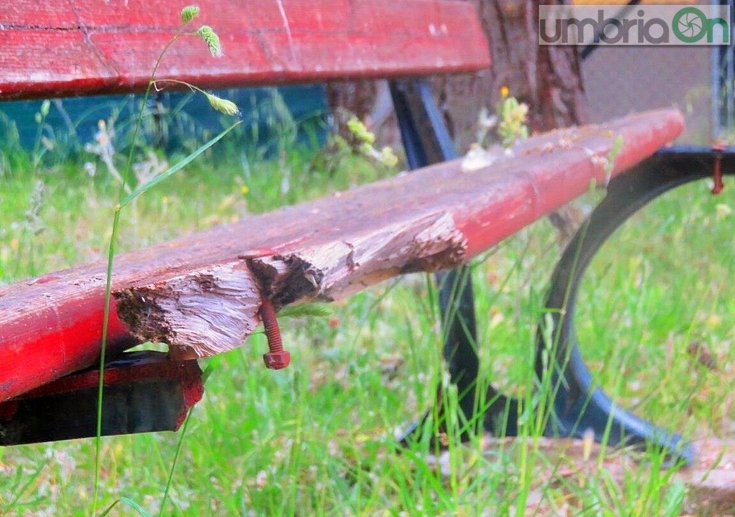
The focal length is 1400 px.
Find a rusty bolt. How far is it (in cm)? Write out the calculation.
Pixel: (273, 338)
Endpoints: (265, 298), (279, 369)
Apparent size = √((279 − 265)² + (369 − 298)²) = 72 px
Physical size ≈ 4.9 cm
Distance = focal length × physical size ÷ apparent size = 1400 × 4.9 ÷ 72 = 95.3 cm
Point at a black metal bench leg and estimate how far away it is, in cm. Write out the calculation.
Pixel: (458, 279)
Endpoints: (411, 80), (487, 430)
Apparent size = √((487 − 411)² + (430 − 80)²) = 358 px
Physical size ≈ 43.9 cm
Distance = focal length × physical size ÷ apparent size = 1400 × 43.9 ÷ 358 = 171.7 cm
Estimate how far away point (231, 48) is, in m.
1.318
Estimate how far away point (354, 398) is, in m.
1.637
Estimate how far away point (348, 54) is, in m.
1.523
